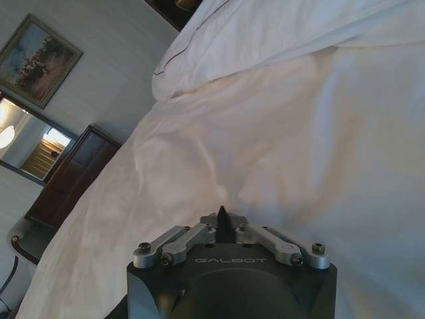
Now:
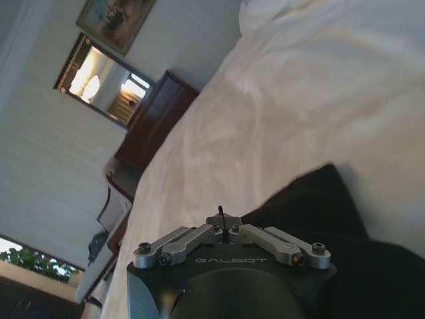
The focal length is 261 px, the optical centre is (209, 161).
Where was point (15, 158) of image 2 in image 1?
out of view
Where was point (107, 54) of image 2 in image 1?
[23, 106]
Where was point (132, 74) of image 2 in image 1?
[52, 127]
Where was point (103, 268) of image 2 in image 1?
out of view
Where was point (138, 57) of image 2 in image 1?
[59, 110]
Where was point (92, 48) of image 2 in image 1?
[5, 100]
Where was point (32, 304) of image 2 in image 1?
out of view
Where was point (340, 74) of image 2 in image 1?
[185, 176]
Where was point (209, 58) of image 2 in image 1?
[135, 113]
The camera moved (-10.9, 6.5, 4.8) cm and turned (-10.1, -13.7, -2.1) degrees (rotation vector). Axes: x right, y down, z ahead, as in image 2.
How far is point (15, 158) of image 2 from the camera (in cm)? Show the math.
In image 1: out of view, so can't triangulate
Depth by eye ≈ 335.0 cm
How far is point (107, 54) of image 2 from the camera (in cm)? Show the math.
In image 1: (23, 106)
Lens distortion: small
Without the rotation = (23, 106) rotated by (10.1, 13.7, 2.1) degrees = (101, 61)
Parallax in y = 61 − 54 = 7 px, too small to triangulate
Depth by eye ≈ 303.0 cm
